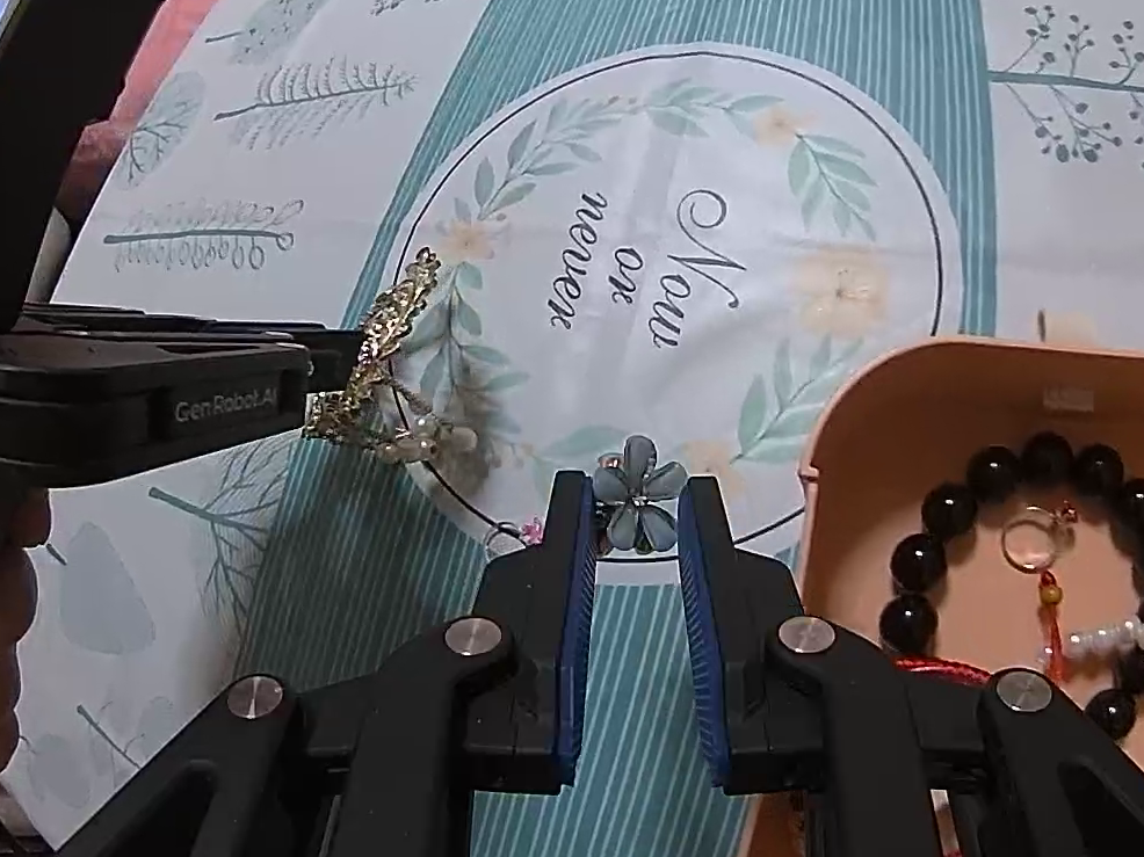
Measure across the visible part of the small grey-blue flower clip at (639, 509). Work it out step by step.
Physical size ≈ 2.4 cm
Endpoints: (638, 435), (641, 554)
Size in the image = √((641 − 638)² + (554 − 435)²) = 119 px
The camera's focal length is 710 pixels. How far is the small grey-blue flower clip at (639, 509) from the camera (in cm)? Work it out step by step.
Depth = focal length × physical size ÷ size in the image = 710 × 2.4 ÷ 119 = 14.3 cm
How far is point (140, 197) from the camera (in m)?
0.363
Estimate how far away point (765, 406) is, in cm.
20.4
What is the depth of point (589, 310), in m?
0.234
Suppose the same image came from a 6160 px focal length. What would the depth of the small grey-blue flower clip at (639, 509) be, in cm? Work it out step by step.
Depth = focal length × physical size ÷ size in the image = 6160 × 2.4 ÷ 119 = 124.2 cm
